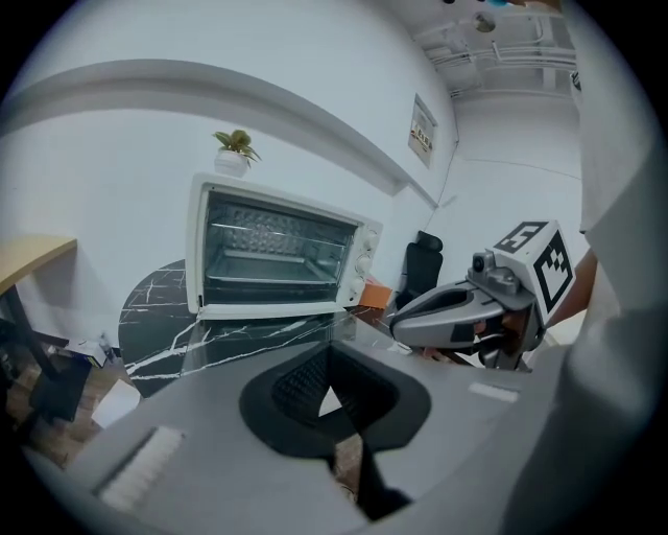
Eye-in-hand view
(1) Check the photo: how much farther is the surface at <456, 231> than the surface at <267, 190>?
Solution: Something like 114.8 centimeters.
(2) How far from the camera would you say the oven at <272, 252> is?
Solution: Roughly 52.2 centimeters from the viewpoint.
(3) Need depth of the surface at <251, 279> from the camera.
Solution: 29.3 centimeters from the camera.
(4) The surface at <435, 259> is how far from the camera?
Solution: Approximately 147.5 centimeters.
